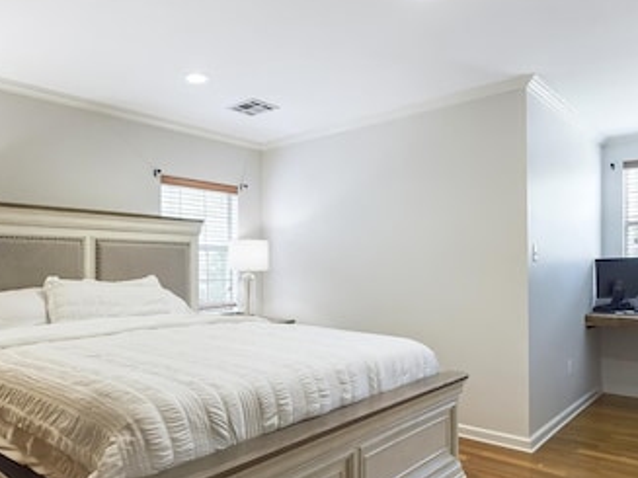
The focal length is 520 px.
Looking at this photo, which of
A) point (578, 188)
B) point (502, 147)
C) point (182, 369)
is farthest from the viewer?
point (578, 188)

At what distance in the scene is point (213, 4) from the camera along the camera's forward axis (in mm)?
2463

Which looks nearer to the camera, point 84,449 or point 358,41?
point 84,449

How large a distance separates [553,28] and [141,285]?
287 cm

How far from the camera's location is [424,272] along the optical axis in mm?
4144

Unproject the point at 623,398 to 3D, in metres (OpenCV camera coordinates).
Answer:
(2.69, 1.47, 5.20)

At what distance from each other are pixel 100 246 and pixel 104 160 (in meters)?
0.71

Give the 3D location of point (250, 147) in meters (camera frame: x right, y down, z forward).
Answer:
(-0.72, -0.90, 5.13)

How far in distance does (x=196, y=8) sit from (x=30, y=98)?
1650 millimetres

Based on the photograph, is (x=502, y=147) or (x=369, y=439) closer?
(x=369, y=439)

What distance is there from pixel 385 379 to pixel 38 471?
152 cm

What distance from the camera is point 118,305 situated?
3.17 metres

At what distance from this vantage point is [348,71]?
3.43 meters

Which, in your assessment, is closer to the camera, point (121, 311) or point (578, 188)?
point (121, 311)

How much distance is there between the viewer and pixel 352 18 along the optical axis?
2.71 m

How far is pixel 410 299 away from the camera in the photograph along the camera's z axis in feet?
13.8

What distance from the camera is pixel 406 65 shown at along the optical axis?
3391mm

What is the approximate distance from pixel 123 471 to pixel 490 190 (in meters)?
3.15

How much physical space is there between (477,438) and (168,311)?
235 cm

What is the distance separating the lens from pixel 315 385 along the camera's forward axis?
206 centimetres

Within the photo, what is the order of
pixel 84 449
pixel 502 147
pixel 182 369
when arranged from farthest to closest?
pixel 502 147
pixel 182 369
pixel 84 449

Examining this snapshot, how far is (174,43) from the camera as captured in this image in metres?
2.85

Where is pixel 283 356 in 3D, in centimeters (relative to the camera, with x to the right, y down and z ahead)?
(-17, 52, 227)
